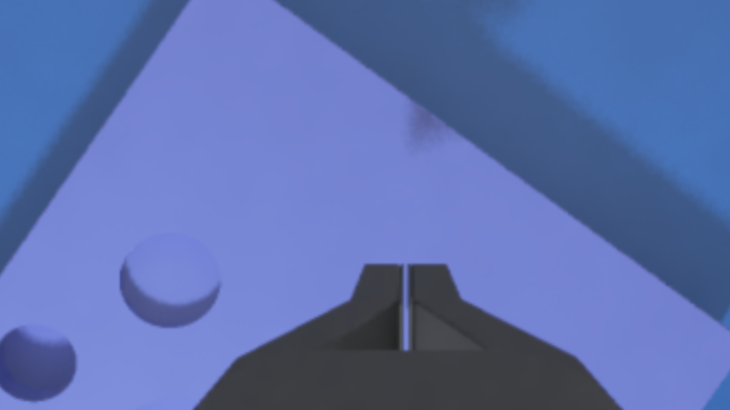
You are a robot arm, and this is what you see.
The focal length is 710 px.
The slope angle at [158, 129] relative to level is 0 deg.
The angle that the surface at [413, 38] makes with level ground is 0 deg.
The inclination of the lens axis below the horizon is 79 deg.
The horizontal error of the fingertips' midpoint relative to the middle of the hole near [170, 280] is 6 cm.
